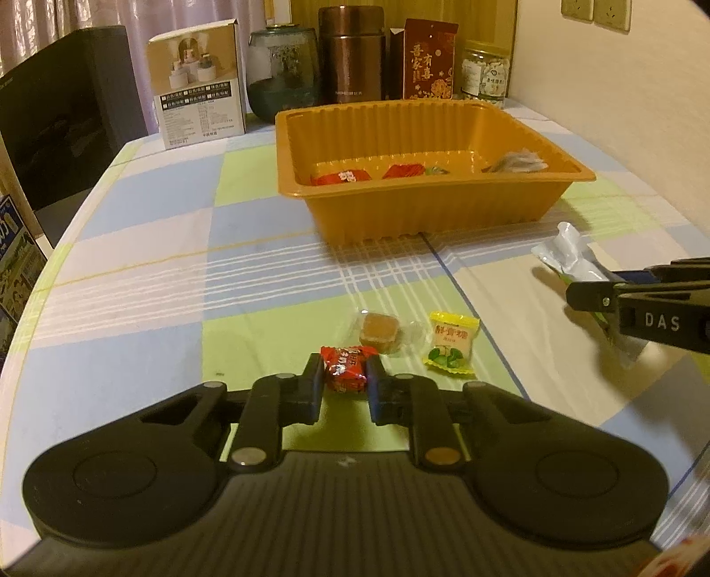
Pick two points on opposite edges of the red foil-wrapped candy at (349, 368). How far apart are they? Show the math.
Physical size ≈ 2.2 cm
Opposite edges: (349, 347), (350, 393)
Size in the image = sqrt((350 - 349)^2 + (393 - 347)^2) = 46 px
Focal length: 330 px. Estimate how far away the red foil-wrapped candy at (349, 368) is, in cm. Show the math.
Depth = focal length * physical size / size in the image = 330 * 2.2 / 46 = 15.8 cm
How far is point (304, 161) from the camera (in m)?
0.352
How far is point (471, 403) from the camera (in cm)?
8.5
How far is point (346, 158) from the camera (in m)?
0.372
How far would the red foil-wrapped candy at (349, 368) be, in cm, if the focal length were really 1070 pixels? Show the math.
Depth = focal length * physical size / size in the image = 1070 * 2.2 / 46 = 51.2 cm
